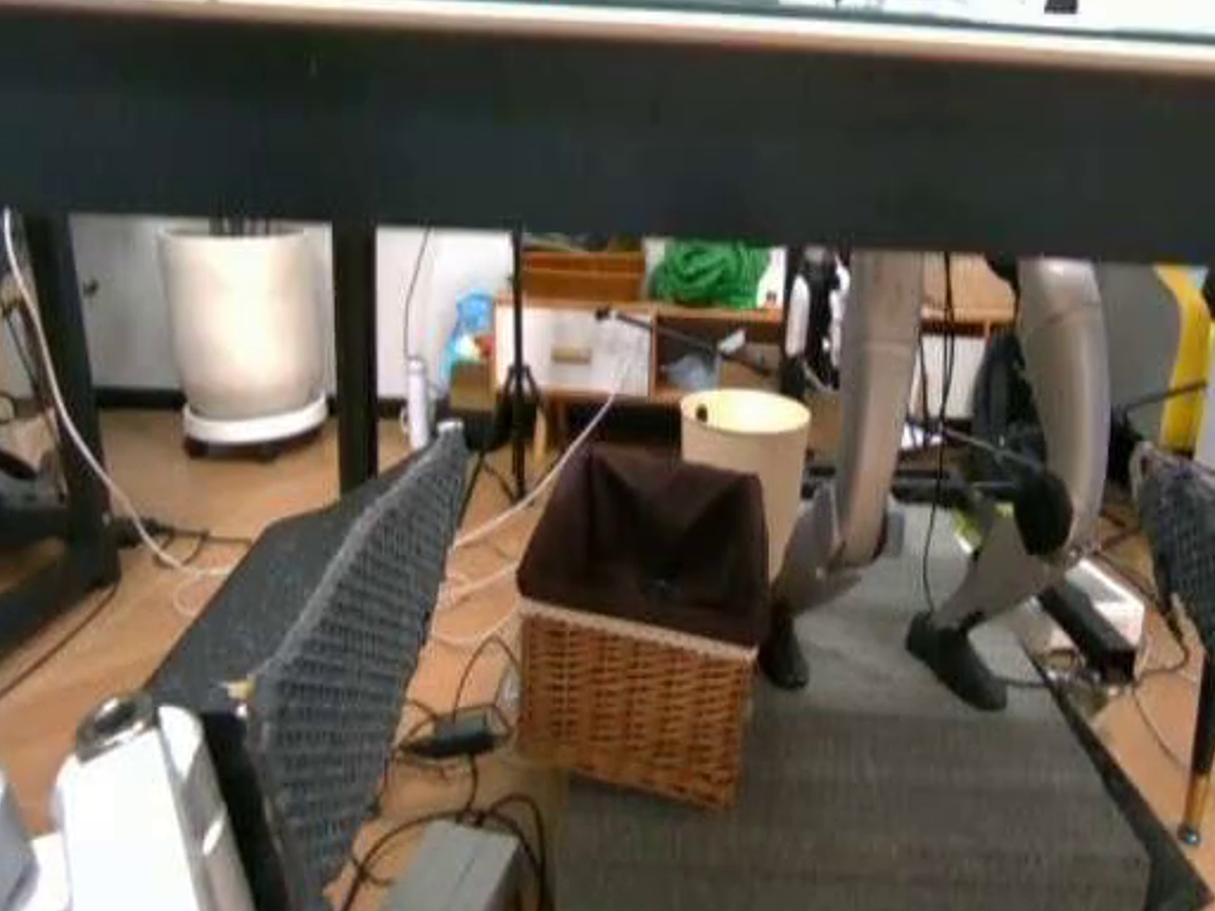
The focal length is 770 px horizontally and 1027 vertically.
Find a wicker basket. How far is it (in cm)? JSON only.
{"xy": [630, 703], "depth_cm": 97.9}
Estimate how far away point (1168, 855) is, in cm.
104.7
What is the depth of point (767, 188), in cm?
21.3
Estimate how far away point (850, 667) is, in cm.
129.7
